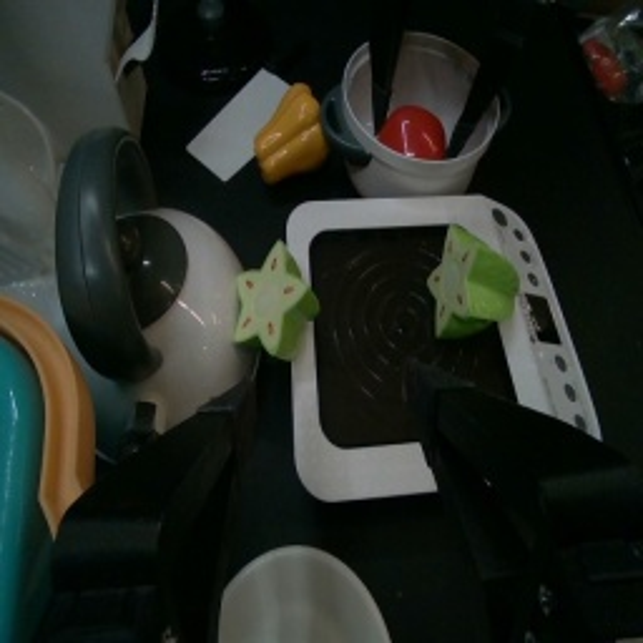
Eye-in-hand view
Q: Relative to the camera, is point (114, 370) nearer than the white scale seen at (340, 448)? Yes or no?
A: Yes.
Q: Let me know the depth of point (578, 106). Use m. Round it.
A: Depth: 0.38 m.
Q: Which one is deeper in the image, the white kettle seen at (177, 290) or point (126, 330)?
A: The white kettle seen at (177, 290), by depth.
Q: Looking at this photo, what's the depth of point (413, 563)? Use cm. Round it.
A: It's roughly 22 cm from the lens.
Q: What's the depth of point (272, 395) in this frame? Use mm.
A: 255 mm or so.
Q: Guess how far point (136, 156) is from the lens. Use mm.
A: Close to 205 mm.
